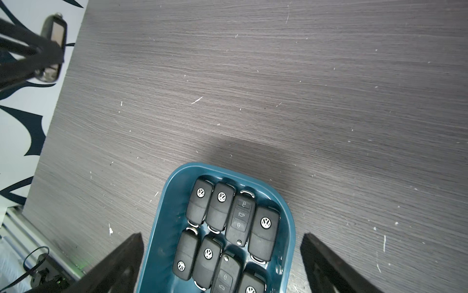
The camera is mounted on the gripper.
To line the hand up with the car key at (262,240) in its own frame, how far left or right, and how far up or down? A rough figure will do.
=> The sideways and vertical offset from the gripper's axis to the car key at (262,240) is 4 cm to the right and 11 cm down.
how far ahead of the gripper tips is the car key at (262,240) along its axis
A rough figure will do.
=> Estimated 8 cm.
